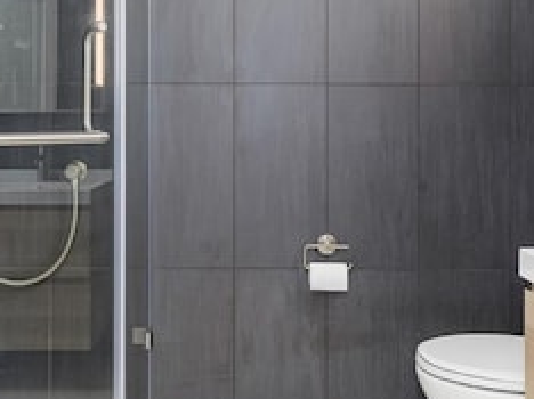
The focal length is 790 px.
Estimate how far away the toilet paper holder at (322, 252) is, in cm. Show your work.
Edge pixels: (302, 251), (350, 251)
Actual span ≈ 16.7 cm
Span in pixels = 350 − 302 = 48 px
Distance from the camera = focal length × actual span ÷ span in pixels = 790 × 16.7 ÷ 48 = 274.9 cm
